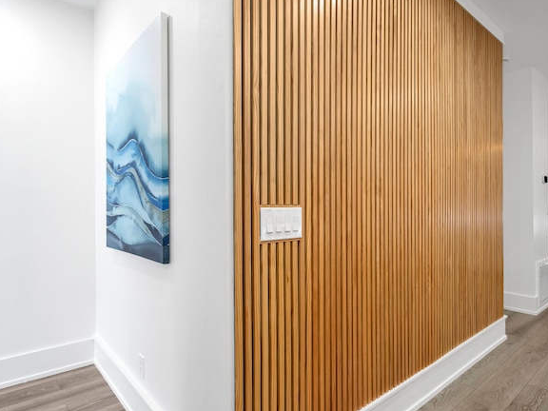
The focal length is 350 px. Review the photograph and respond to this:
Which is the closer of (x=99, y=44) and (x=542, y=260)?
(x=99, y=44)

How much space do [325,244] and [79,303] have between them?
2097 mm

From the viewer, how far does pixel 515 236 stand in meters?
4.16

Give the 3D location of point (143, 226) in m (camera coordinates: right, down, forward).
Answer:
(-0.69, 0.11, 1.85)

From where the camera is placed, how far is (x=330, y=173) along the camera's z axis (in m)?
1.62

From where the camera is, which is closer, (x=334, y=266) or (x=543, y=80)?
(x=334, y=266)

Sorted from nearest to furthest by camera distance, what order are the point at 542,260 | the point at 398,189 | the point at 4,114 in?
the point at 398,189, the point at 4,114, the point at 542,260

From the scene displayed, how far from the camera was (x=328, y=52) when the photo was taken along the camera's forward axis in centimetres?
161

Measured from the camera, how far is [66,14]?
2.60m

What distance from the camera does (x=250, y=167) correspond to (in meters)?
1.30

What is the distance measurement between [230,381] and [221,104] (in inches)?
39.4

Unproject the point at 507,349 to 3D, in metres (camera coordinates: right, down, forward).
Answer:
(1.98, 1.22, 3.02)

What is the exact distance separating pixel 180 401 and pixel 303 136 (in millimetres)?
1293

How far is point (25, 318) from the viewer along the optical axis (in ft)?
7.98

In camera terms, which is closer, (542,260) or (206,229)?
(206,229)

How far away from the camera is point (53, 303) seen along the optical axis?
8.37ft

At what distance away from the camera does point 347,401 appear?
1.70m

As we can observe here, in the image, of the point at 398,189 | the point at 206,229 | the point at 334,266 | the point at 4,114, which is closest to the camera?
the point at 206,229

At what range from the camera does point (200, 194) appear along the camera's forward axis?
142 cm

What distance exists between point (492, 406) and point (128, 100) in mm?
2819

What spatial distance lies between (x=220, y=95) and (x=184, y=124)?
0.33 m

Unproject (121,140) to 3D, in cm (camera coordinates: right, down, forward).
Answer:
(-92, -39, 212)

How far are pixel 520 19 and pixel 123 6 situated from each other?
310 centimetres
